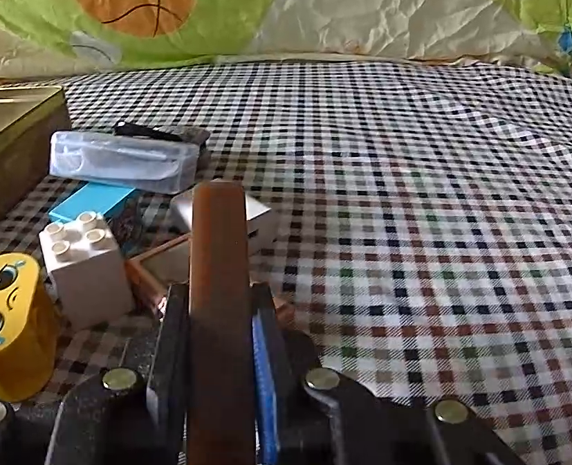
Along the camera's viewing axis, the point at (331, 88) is 412 mm out.
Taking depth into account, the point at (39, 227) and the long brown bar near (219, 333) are 187 mm apart.
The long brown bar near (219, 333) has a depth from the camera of 103 mm.
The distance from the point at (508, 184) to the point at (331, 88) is 211 mm.
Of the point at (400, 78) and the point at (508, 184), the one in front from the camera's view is the point at (508, 184).
